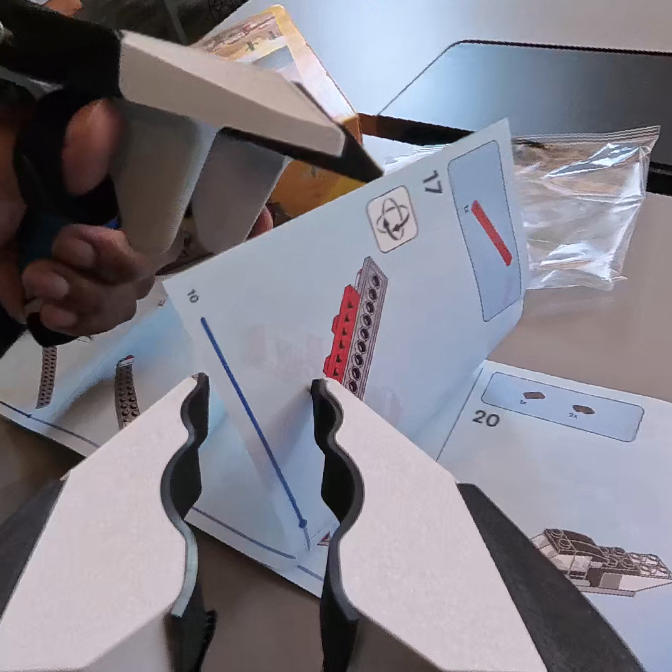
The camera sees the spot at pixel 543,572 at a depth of 0.078 meters.
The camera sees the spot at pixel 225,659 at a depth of 0.169 meters.
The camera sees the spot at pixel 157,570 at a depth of 0.068 meters.
